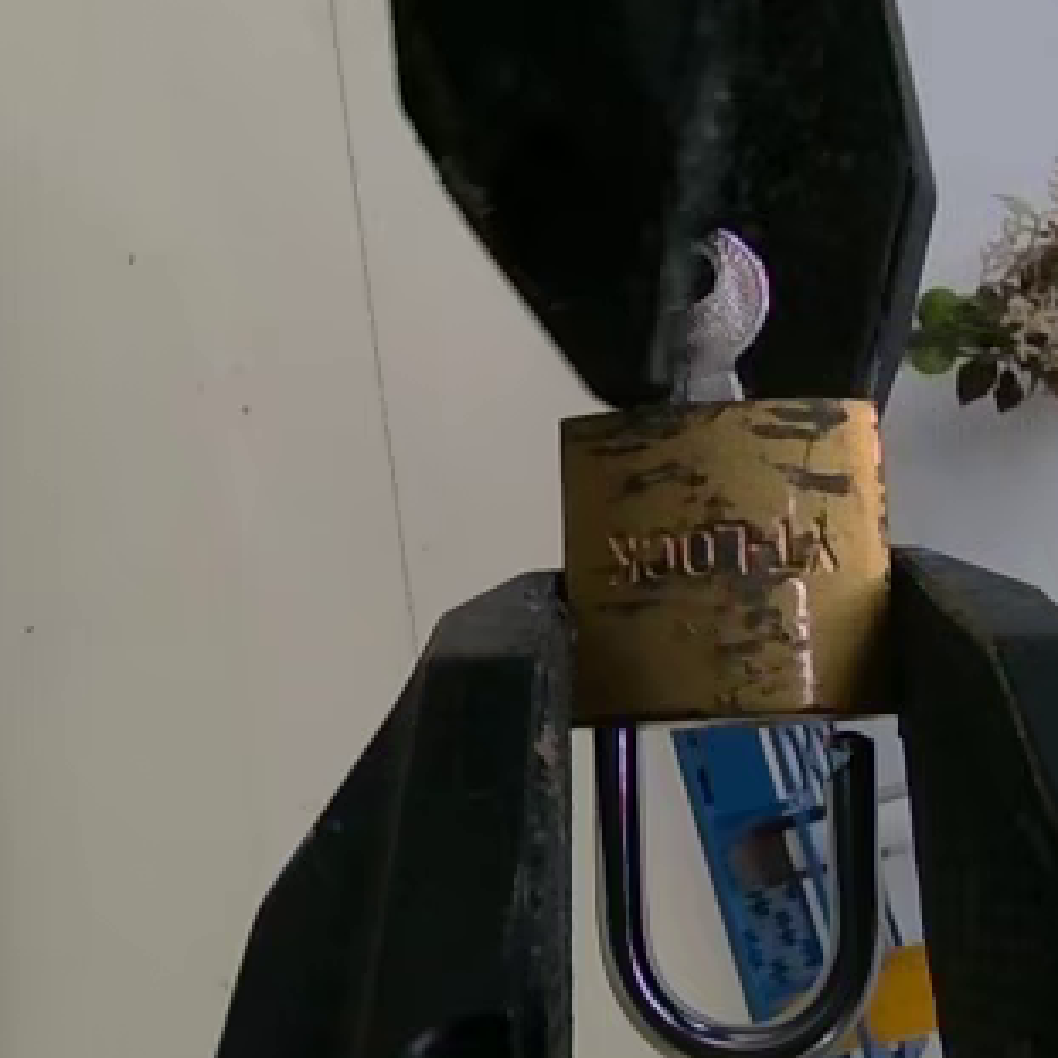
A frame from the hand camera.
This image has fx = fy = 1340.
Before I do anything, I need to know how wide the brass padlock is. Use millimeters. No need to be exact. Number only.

24

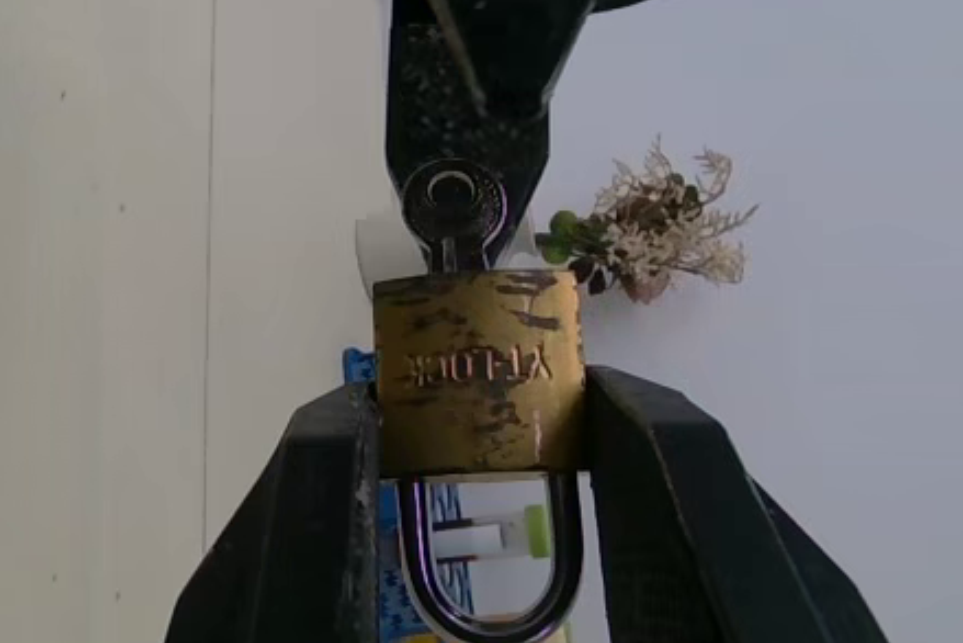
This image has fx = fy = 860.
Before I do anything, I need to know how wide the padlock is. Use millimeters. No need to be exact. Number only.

24

